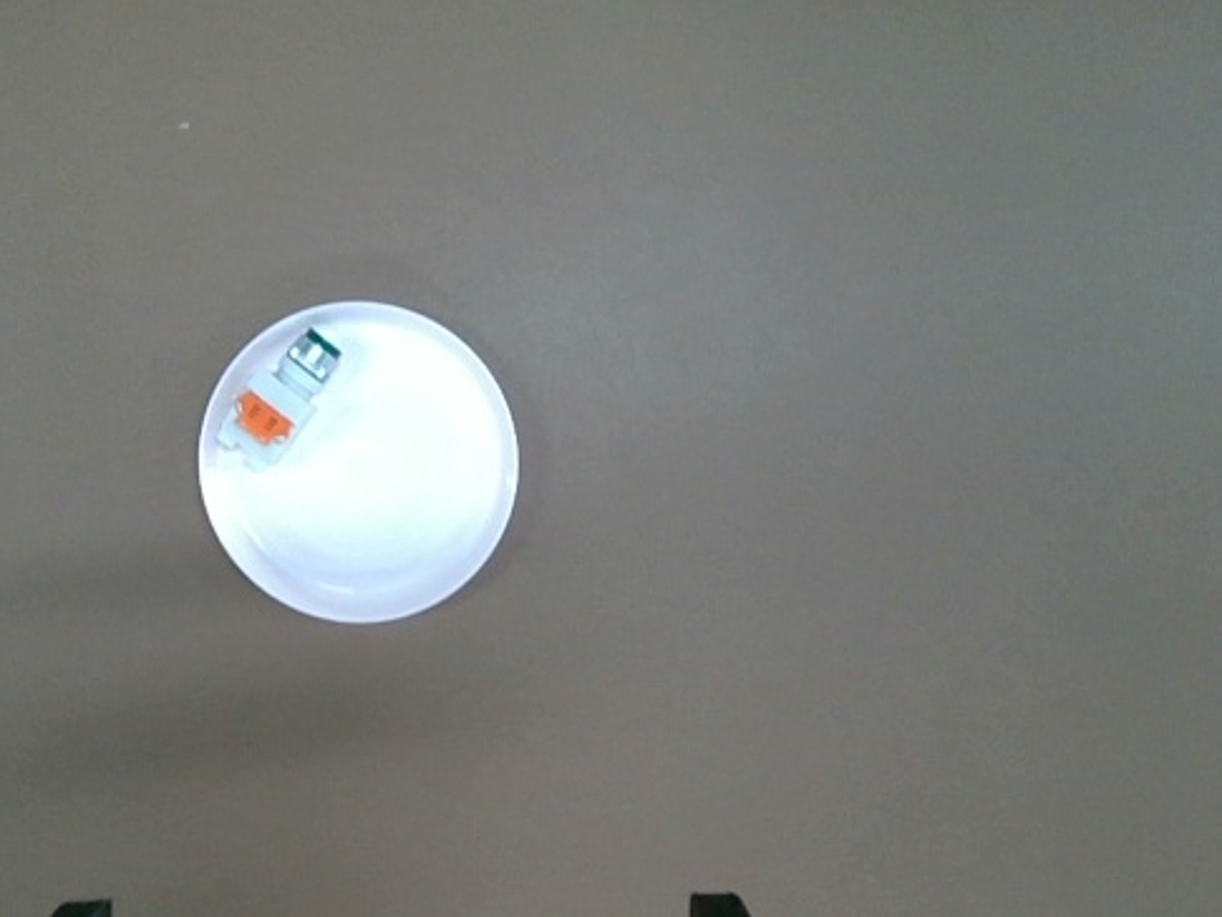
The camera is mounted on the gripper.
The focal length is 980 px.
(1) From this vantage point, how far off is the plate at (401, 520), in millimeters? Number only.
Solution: 577
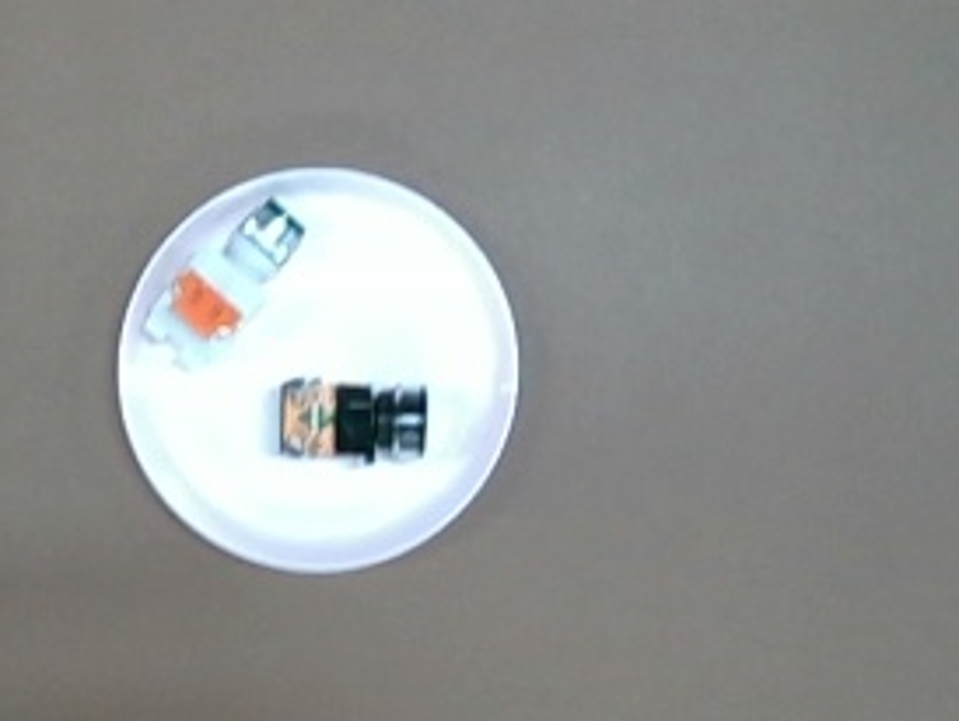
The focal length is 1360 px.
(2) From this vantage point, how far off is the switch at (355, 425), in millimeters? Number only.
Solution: 620
